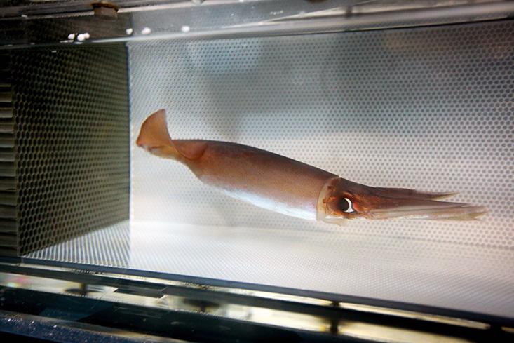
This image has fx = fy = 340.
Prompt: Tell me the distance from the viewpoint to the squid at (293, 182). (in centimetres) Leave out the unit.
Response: 28.3

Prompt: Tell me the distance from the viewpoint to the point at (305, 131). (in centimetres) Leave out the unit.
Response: 38.5

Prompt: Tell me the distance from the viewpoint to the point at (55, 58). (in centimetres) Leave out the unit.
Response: 40.9

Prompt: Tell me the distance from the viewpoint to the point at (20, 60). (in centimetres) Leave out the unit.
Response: 37.6

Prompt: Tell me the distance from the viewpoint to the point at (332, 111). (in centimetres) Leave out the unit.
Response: 37.9

